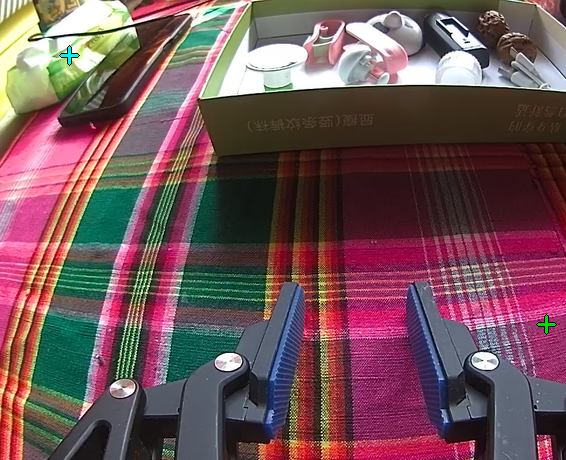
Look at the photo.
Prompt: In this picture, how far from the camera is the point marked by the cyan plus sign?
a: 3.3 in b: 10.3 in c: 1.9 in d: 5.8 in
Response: b

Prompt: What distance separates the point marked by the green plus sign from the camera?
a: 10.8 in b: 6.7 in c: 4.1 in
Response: c

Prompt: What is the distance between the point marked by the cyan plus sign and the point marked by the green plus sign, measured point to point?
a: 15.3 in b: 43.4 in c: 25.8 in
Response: a

